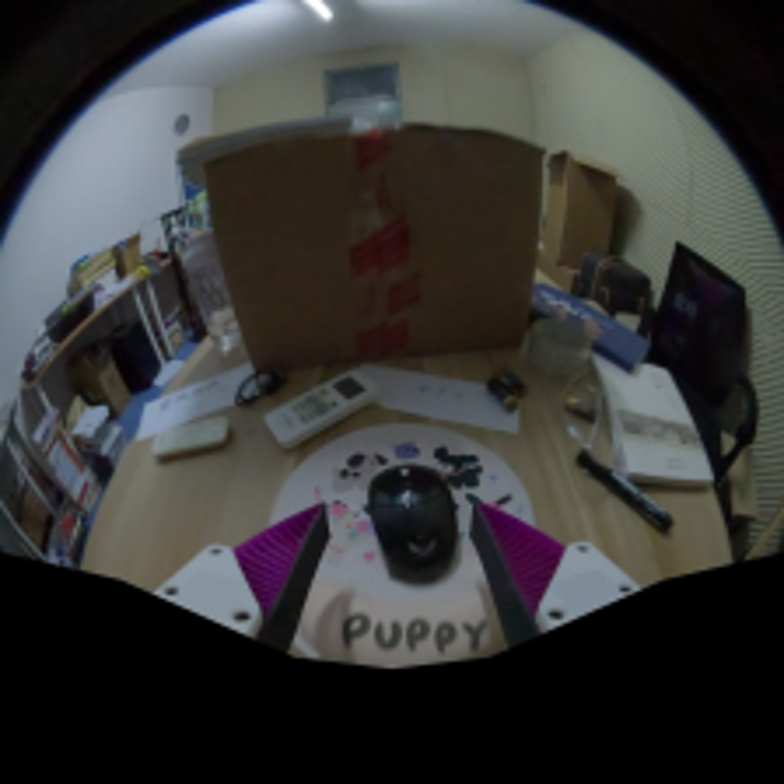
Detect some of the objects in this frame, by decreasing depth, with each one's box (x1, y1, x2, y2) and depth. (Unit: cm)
white paper sheet: [154, 360, 182, 388]; 179.6 cm
cardboard box: [542, 150, 620, 270]; 130.5 cm
white paper sheet: [136, 364, 252, 441]; 39.9 cm
black cable: [234, 371, 287, 406]; 39.4 cm
white paper sheet: [360, 364, 518, 434]; 37.6 cm
clear plastic cup: [525, 318, 592, 382]; 36.5 cm
white remote control: [266, 371, 378, 448]; 33.0 cm
cardboard box: [206, 126, 542, 368]; 32.8 cm
white remote control: [154, 416, 228, 458]; 31.8 cm
black computer mouse: [368, 466, 458, 584]; 20.3 cm
round mouse pad: [273, 424, 536, 665]; 16.9 cm

